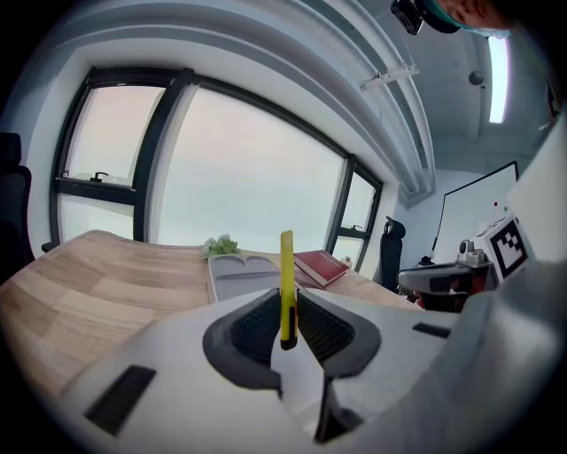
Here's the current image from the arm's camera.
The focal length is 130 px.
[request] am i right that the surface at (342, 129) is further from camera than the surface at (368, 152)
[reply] No
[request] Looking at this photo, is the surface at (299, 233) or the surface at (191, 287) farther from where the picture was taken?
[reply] The surface at (299, 233)
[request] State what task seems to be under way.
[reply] The gripper seems to be moving a thin yellow object it has picked up, perhaps to set it down on the table.
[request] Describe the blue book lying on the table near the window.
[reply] The book on the table near the window is red, not blue.
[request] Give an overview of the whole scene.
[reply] A gripper with black fingers holds a thin yellow object upright in front of a wood-patterned table in a bright room. On the table are a red book, a grey tray-like item and a small plant with white and green parts. Behind it are large dark-framed windows, with dark chairs, a whiteboard and a black-and-white marker off to the sides.
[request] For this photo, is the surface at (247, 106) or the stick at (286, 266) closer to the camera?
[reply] The stick at (286, 266)
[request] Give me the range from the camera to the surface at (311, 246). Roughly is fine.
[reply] 53 inches
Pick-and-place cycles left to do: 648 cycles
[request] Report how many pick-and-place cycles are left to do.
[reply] There are 648 cycles left to do.
